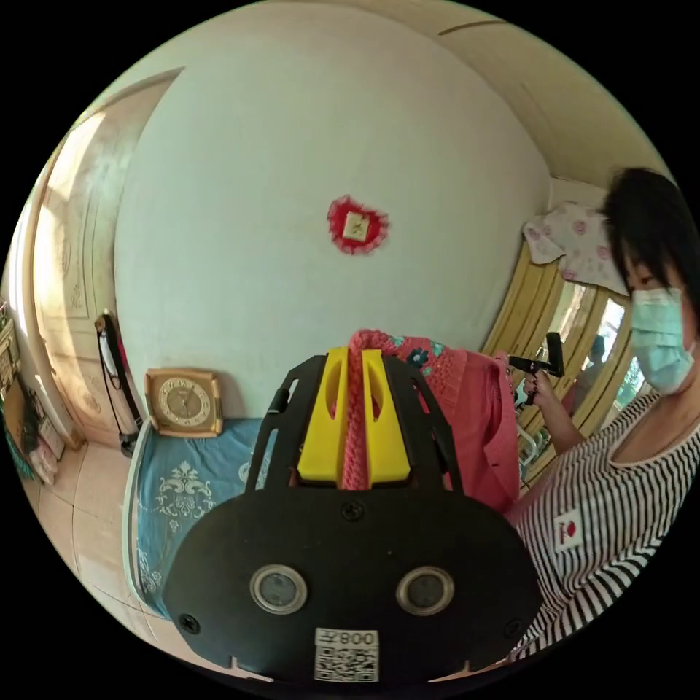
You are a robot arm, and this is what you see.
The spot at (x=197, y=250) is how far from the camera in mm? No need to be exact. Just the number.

543

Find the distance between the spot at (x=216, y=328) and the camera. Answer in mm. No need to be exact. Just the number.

706

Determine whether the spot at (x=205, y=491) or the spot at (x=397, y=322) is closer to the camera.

spot at (x=205, y=491)

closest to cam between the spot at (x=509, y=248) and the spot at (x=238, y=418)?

spot at (x=238, y=418)

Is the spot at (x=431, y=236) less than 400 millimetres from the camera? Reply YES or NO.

NO

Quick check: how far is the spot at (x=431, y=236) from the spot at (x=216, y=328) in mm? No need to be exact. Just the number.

1126

